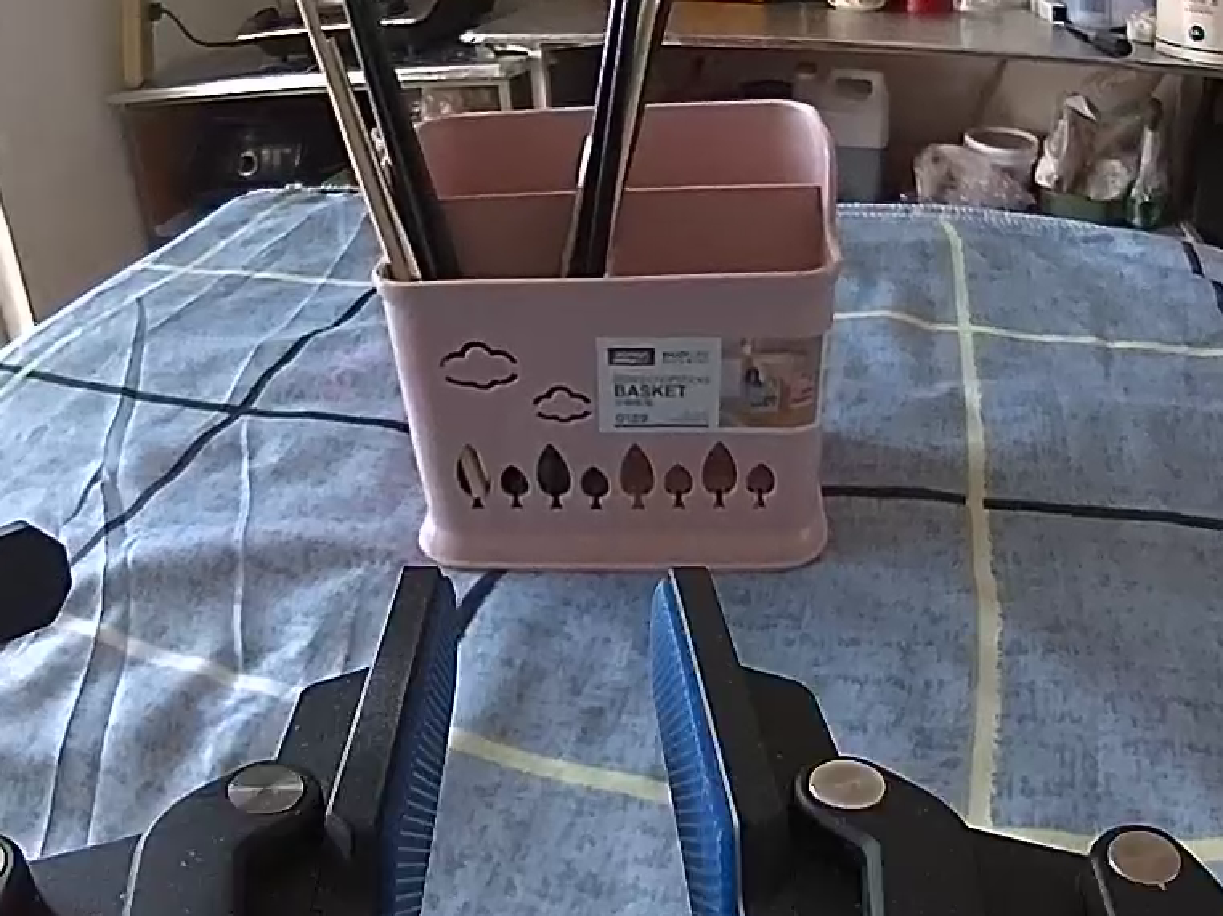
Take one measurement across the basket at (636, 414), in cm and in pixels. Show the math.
True span ~ 13.5 cm
Opposite edges: (393, 340), (828, 334)
Span in the image = sqrt((828 - 393)**2 + (340 - 334)**2) = 435 px
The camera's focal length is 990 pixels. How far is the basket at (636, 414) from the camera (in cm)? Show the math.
Distance from the camera = focal length * true span / span in the image = 990 * 13.5 / 435 = 30.7 cm
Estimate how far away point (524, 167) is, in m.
0.37
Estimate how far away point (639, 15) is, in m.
0.30
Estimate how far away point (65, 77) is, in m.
1.39
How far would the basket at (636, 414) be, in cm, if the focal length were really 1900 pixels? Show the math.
Distance from the camera = focal length * true span / span in the image = 1900 * 13.5 / 435 = 59.0 cm
